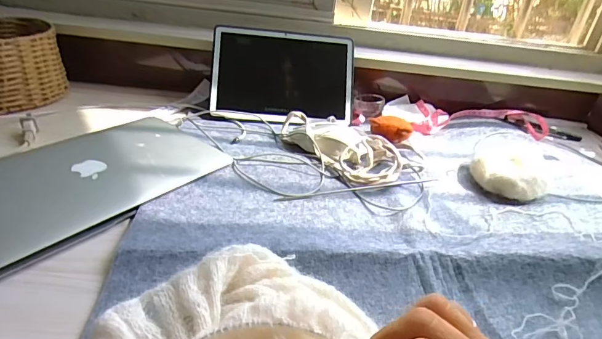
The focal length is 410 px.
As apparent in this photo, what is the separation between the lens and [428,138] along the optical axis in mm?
711

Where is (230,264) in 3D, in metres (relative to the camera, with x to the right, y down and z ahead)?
(-0.057, 0.077, 0.331)

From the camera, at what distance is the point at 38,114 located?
1.979 feet

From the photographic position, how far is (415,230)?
473 millimetres

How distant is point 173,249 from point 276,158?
22.5cm

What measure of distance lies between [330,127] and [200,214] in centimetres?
24.4

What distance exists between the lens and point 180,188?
1.610 feet

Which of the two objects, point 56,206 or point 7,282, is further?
point 56,206

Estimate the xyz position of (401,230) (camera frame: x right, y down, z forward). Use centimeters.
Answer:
(11.6, 7.1, 47.2)

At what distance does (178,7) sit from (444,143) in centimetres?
55.4

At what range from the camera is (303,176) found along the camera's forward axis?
1.820 feet

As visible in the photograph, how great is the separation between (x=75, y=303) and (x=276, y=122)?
401mm

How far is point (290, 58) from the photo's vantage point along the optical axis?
0.70 meters

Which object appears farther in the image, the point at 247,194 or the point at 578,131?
the point at 578,131

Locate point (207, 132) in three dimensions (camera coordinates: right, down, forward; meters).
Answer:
(-0.143, -0.056, 0.624)

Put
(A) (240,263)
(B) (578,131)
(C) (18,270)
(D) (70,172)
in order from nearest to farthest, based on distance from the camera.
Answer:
(A) (240,263) → (C) (18,270) → (D) (70,172) → (B) (578,131)

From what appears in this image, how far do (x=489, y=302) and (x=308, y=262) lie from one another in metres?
0.17

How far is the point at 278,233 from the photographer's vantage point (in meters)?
0.44

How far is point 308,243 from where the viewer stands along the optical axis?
0.42 metres

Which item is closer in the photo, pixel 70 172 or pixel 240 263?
pixel 240 263

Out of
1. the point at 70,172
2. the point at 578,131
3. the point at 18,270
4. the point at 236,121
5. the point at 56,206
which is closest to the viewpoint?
the point at 18,270

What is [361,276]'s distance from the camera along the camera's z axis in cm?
39.5

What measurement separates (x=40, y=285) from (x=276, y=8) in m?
0.61
